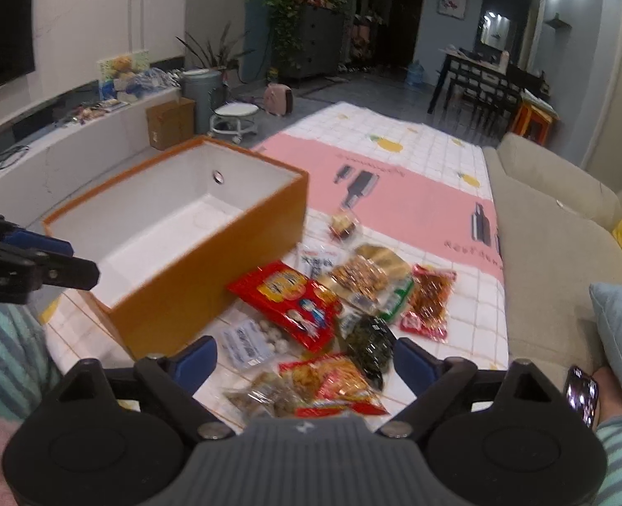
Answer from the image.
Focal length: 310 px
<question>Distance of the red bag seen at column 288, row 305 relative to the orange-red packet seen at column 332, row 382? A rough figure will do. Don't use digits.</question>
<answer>One hundred two millimetres</answer>
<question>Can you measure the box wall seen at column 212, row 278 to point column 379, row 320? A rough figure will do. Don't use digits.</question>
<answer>One hundred eighty-eight millimetres</answer>
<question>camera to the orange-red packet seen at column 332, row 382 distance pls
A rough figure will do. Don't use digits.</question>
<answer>Two hundred forty-eight millimetres</answer>
